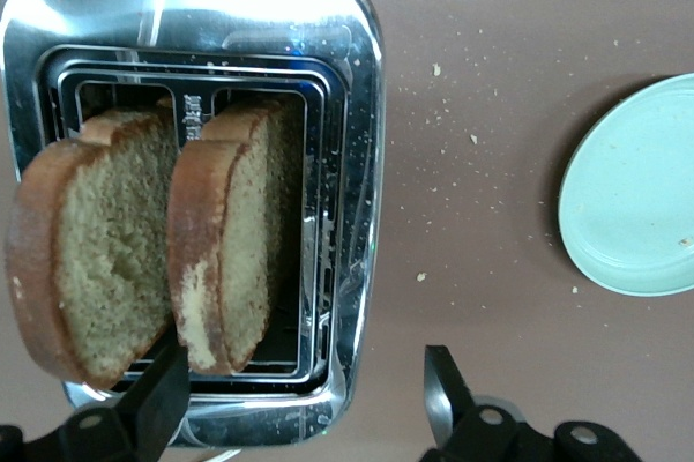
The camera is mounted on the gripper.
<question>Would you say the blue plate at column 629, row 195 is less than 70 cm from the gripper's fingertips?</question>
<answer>yep</answer>
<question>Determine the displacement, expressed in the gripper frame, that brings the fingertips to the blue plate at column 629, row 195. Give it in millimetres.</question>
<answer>right: 268 mm / up: 37 mm / forward: 228 mm</answer>
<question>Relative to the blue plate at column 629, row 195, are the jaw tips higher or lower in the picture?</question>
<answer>lower</answer>
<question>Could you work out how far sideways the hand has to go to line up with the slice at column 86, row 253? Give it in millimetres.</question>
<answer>left: 80 mm</answer>
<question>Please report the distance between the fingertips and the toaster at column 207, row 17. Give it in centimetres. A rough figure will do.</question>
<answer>13 cm</answer>
